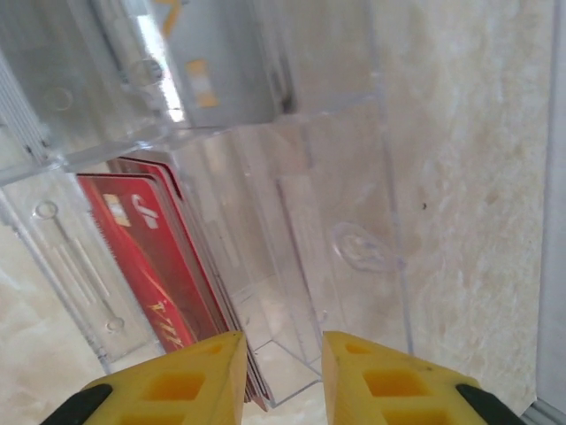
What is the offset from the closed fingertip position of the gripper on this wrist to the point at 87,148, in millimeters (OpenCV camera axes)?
(-77, -62, 42)

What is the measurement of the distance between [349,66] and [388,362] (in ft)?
0.539

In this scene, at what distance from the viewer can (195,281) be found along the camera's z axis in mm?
98

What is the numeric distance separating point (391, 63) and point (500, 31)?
10.7cm

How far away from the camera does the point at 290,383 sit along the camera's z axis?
0.126 metres

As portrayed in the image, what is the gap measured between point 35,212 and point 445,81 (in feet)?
0.798

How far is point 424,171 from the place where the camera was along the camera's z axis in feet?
0.797

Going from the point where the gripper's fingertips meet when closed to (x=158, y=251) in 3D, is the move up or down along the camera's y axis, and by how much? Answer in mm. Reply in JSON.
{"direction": "up", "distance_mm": 25}

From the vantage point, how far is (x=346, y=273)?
23.1cm

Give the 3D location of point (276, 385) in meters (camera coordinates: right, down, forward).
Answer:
(-0.002, 0.060, 0.122)

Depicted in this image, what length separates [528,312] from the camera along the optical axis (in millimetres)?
396

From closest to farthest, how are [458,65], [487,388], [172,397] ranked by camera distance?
[172,397]
[458,65]
[487,388]

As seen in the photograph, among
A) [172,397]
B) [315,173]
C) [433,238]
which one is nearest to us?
[172,397]

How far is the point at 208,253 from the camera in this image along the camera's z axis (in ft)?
0.309

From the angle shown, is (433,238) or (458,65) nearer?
(458,65)

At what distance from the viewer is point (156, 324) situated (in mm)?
135

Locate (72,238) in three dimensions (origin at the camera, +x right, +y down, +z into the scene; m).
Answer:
(-0.088, 0.009, 0.145)

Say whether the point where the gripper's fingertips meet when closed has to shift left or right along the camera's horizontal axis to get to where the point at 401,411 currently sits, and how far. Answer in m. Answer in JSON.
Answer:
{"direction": "right", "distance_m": 0.019}

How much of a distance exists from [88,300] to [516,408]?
54.7 centimetres

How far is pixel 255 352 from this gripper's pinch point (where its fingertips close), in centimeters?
2.3

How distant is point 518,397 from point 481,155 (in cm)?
37.2

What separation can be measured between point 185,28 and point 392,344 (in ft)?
0.892

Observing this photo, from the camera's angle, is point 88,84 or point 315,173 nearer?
point 88,84

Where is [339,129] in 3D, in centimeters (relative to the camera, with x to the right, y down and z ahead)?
(3.2, -4.9, 19.8)

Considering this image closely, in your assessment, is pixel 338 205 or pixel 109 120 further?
pixel 338 205

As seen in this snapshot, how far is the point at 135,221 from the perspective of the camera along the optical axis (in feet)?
0.330

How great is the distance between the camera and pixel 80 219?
14.5cm
